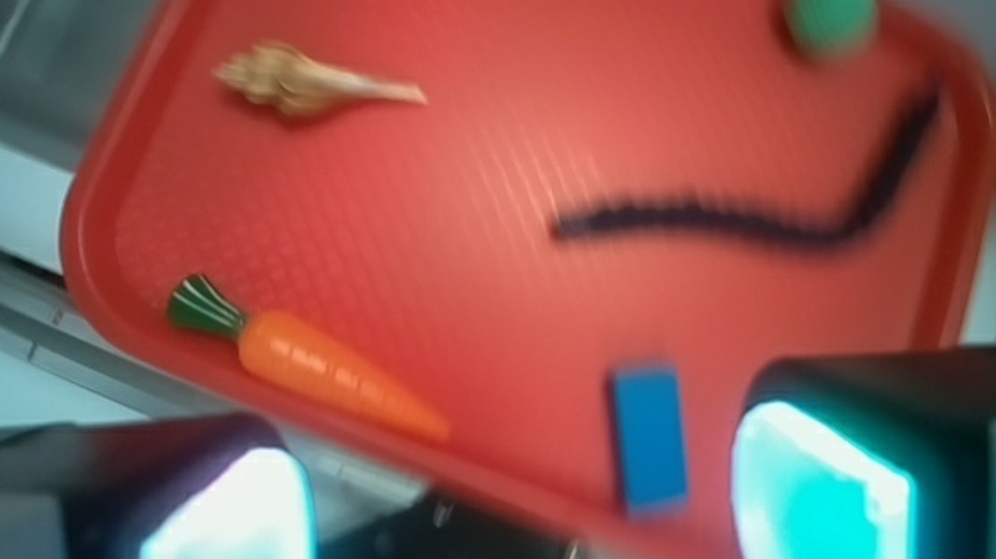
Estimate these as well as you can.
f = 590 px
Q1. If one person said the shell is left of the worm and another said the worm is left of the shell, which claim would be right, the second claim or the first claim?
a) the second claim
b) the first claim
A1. b

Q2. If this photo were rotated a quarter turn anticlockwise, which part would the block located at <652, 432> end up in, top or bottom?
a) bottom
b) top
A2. b

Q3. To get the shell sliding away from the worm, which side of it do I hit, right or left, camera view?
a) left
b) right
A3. b

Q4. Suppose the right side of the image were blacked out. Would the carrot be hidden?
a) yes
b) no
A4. b

